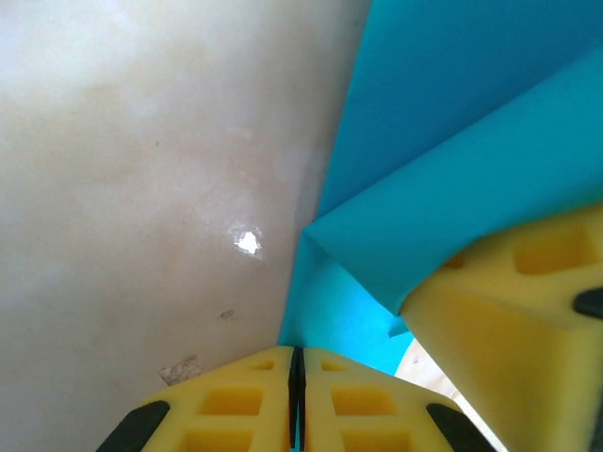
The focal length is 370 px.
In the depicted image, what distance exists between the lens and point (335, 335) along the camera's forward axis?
0.101 meters

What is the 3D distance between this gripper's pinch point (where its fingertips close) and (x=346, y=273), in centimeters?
2.6

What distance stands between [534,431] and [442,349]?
0.019 meters

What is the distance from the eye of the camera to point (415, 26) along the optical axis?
0.080 metres

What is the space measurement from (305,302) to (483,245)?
0.044 m

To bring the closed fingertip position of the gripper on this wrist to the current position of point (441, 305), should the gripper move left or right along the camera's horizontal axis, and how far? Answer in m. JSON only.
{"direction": "right", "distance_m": 0.024}

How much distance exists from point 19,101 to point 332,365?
0.246 ft

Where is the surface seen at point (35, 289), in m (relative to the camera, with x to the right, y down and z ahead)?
(-0.046, 0.011, 0.065)

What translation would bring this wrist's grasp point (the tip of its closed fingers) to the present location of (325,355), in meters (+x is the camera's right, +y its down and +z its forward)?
(0.006, -0.006, -0.010)

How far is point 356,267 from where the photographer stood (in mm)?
80

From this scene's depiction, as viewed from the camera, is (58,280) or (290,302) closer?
(58,280)

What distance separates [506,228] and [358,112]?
0.131 ft

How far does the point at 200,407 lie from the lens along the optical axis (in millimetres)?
63

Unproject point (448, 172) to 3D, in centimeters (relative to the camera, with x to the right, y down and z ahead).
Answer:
(3.0, -1.1, 7.3)

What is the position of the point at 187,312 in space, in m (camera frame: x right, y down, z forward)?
(-0.023, 0.018, 0.079)

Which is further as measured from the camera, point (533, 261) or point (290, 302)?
point (290, 302)

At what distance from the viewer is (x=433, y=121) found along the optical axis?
8.3 centimetres

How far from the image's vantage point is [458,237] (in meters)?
0.067

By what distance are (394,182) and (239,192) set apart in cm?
3.3

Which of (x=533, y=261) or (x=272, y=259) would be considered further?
(x=272, y=259)

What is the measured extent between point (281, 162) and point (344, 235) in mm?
21

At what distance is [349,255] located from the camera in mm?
80

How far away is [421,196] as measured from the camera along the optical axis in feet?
0.244

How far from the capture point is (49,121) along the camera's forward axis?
60 mm
